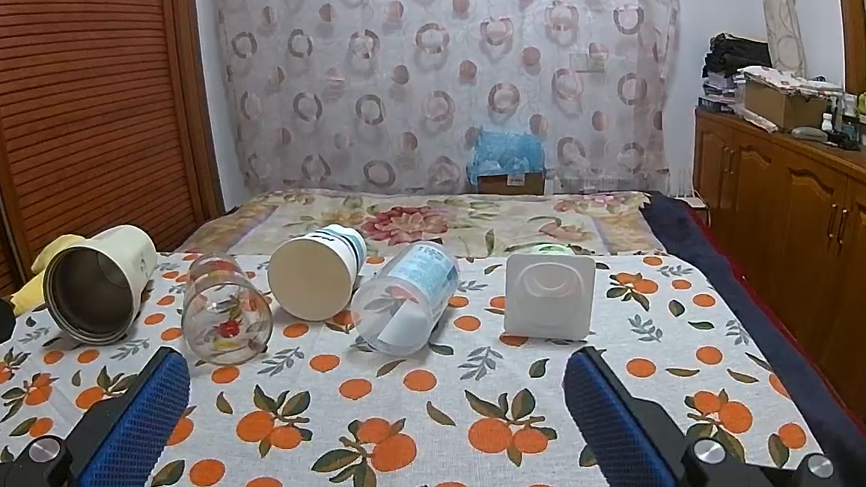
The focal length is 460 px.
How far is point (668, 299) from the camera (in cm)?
32.7
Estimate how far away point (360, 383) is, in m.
0.29
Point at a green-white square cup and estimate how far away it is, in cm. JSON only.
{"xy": [549, 295], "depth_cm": 30.4}
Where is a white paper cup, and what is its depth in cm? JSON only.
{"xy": [316, 274], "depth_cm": 35.9}
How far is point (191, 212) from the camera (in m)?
1.45
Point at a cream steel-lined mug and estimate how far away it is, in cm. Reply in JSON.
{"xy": [99, 289], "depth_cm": 40.1}
